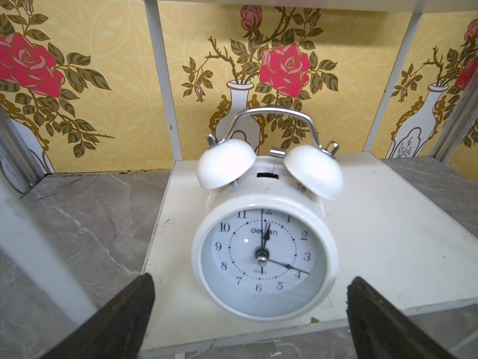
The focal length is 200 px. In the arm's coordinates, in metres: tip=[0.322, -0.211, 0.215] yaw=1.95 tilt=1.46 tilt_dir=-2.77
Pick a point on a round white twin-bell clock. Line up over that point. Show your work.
Round white twin-bell clock: at (265, 256)
Where the gripper would land: (242, 334)
Error right in the picture ≈ 0.012 m
Error up in the picture ≈ 0.021 m
Picture right, in the arm's axes = (cos(yaw), sin(yaw)) = (cos(1.95), sin(1.95)) = (-0.370, 0.929)
Picture up, in the arm's axes = (-sin(yaw), cos(yaw)) = (-0.929, -0.370)
Move = error right × picture right + error up × picture up = 0.012 × (-0.370, 0.929) + 0.021 × (-0.929, -0.370) = (-0.024, 0.003) m
New position = tip + move = (0.322, -0.211) + (-0.024, 0.003) = (0.298, -0.208) m
Distance to move = √((-0.024)² + 0.003²) = 0.024 m
Lined up already (within 0.02 m)? 0.024 ≥ 0.02, so no
